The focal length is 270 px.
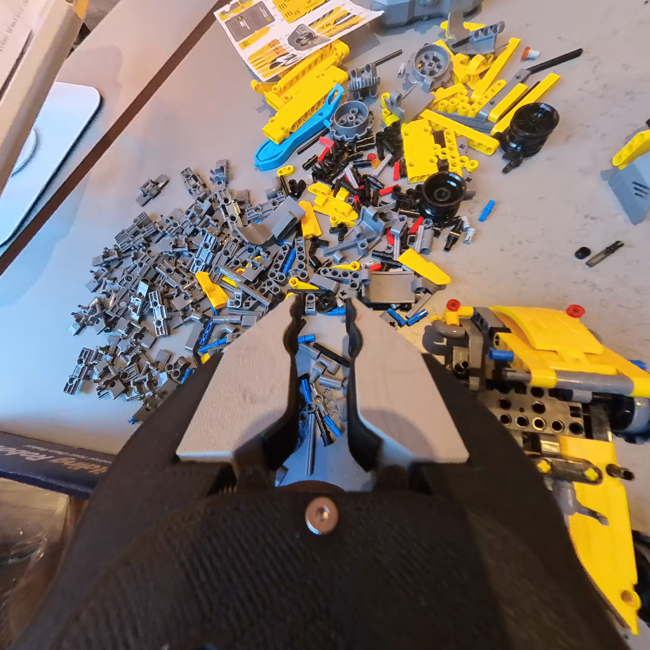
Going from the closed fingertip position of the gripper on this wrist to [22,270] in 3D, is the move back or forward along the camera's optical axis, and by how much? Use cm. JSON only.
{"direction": "forward", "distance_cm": 12.3}

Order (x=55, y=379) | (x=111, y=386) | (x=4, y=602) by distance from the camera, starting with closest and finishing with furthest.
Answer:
(x=4, y=602) → (x=111, y=386) → (x=55, y=379)

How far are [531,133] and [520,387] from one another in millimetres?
186

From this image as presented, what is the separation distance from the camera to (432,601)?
4.0cm

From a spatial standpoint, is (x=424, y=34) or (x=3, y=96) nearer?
(x=3, y=96)

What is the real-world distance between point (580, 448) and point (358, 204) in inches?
8.06

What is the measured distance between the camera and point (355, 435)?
74mm

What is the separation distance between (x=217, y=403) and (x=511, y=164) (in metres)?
0.263

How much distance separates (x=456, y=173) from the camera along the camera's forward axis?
7.85 inches

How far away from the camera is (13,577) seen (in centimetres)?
13.7

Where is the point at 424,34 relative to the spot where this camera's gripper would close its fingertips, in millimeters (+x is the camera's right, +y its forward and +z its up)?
(97, 114, 269)

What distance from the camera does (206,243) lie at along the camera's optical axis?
228 mm

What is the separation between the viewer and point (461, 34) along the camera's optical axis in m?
0.243

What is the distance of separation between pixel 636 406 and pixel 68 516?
0.315 metres

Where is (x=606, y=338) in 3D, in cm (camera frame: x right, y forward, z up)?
(17.9, 17.3, -0.8)

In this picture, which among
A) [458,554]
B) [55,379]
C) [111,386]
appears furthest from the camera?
[55,379]

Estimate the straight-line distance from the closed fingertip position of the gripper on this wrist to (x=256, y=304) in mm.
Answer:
84

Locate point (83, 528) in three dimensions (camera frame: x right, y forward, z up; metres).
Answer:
(-0.046, 0.051, -0.038)

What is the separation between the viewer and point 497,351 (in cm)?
11.9

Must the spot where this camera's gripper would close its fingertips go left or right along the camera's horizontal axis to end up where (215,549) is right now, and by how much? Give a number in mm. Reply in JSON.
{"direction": "left", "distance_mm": 18}

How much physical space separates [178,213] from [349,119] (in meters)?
0.178

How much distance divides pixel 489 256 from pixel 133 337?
0.938ft

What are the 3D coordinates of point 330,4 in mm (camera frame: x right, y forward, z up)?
(6, 298, 351)

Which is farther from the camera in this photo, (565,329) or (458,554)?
(565,329)

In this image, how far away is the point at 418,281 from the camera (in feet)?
0.618

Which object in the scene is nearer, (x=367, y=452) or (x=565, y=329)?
(x=367, y=452)

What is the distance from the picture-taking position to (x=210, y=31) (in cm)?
32.5
